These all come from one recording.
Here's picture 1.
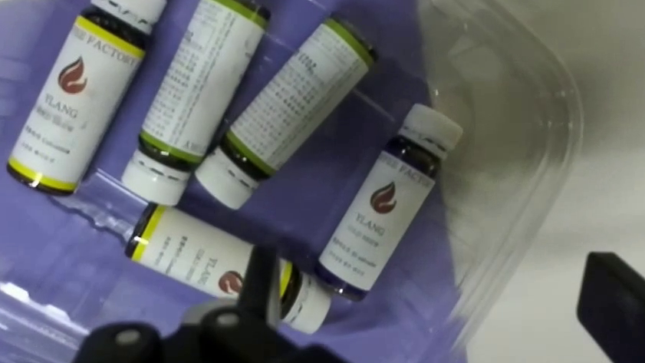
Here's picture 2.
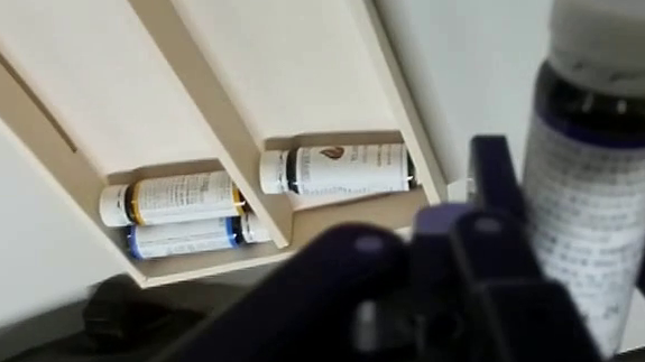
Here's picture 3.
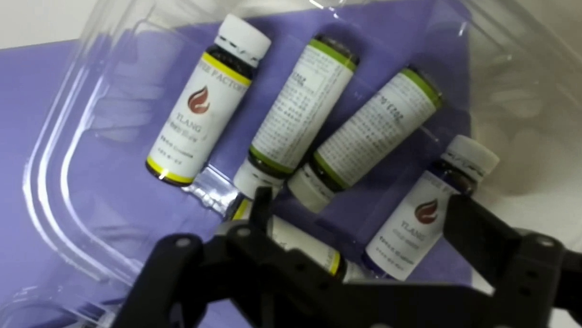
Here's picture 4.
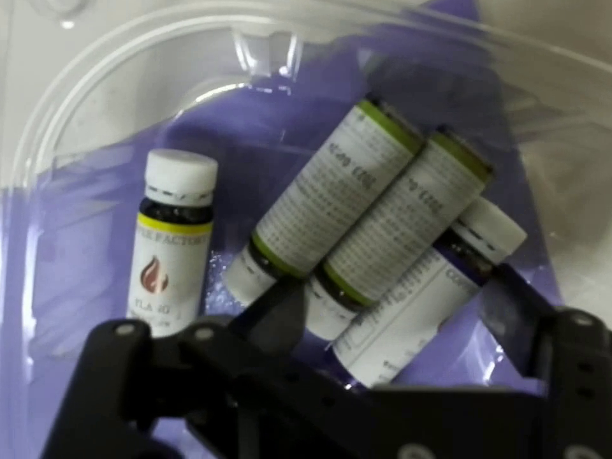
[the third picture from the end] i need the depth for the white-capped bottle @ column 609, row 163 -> 12.7 centimetres
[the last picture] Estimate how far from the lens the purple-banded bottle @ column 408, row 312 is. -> 15.6 centimetres
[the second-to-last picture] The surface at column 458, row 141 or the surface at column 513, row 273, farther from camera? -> The surface at column 458, row 141
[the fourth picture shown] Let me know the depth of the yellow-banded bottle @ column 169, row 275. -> 14.7 centimetres
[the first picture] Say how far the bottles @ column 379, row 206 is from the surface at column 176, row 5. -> 10.6 centimetres
